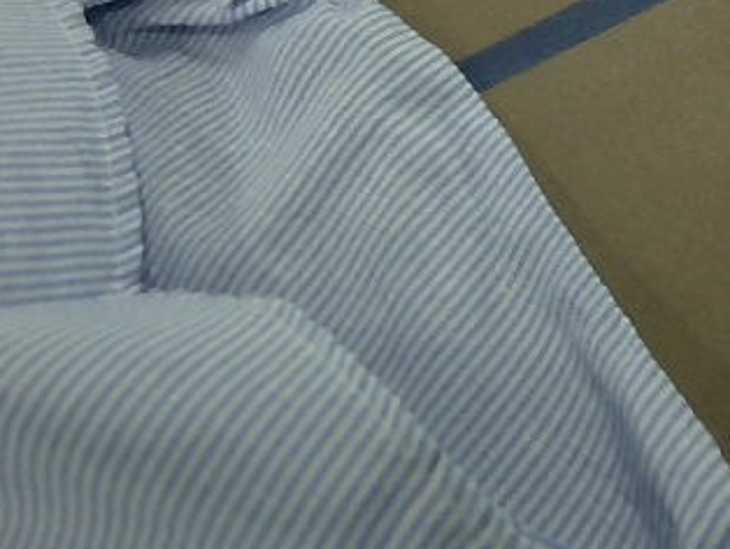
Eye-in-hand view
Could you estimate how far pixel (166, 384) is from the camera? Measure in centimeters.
17.1 cm
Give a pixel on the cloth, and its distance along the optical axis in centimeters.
(115, 384), 17.3 cm
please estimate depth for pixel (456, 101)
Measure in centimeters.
21.6 cm
